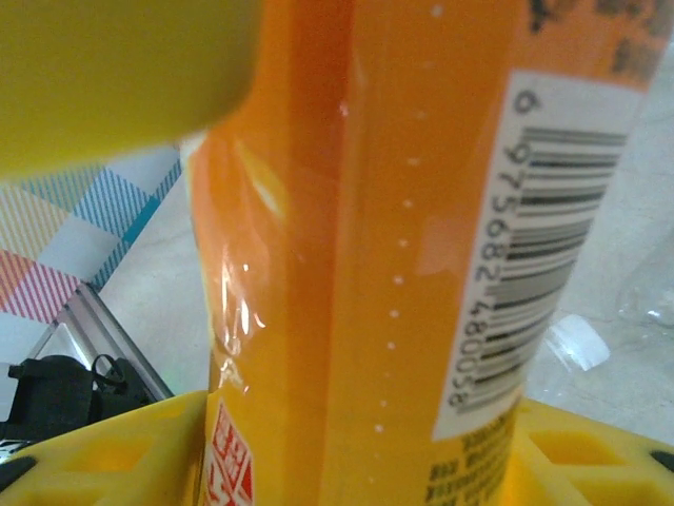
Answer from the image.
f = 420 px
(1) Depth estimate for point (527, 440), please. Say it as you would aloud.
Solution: Seven centimetres
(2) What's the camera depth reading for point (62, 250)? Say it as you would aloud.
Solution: Sixty-three centimetres
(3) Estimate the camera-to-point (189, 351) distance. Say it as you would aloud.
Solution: Forty-seven centimetres
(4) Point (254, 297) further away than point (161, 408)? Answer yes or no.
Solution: No
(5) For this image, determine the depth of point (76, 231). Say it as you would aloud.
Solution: Sixty-four centimetres
